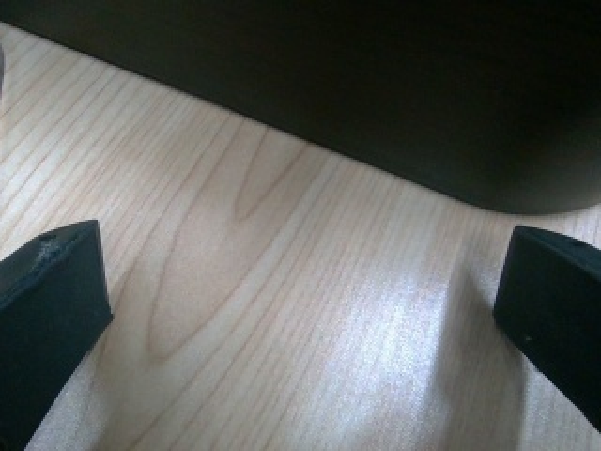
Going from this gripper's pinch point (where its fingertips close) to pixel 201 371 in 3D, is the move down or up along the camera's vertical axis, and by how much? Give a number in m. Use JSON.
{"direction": "down", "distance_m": 0.024}

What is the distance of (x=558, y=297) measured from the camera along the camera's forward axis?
7.5 centimetres

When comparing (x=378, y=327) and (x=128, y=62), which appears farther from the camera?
(x=128, y=62)

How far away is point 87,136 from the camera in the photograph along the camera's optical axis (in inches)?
4.37

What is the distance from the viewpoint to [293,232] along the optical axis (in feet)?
0.34

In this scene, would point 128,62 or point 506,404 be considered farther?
point 128,62

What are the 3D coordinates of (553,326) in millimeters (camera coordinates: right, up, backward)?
(44, -18, -76)

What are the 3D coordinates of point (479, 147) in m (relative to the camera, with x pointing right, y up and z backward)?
(0.039, 0.017, -0.093)

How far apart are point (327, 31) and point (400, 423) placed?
0.08 m

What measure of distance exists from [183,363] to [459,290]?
0.07 meters

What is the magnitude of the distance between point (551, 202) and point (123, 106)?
0.12m

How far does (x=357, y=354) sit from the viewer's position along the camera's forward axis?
9.3 centimetres

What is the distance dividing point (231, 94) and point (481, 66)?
2.46 inches

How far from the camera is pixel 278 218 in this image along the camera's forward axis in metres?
0.10

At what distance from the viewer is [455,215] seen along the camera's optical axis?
110 mm

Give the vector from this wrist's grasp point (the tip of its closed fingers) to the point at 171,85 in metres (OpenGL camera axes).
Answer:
(-0.037, 0.049, -0.005)

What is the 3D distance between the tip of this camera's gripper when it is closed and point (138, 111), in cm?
6.2

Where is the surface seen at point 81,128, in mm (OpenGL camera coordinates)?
(-63, 28, -112)

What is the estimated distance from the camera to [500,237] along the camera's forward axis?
0.11m

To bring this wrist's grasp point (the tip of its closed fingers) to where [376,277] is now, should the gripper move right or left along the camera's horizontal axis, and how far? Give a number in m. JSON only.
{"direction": "right", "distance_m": 0.019}

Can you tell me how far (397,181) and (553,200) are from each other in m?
0.04

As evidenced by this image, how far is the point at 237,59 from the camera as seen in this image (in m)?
0.10

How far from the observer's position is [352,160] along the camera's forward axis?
115 millimetres

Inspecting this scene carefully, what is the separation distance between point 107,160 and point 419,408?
3.89 inches

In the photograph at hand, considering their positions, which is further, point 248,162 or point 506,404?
point 248,162
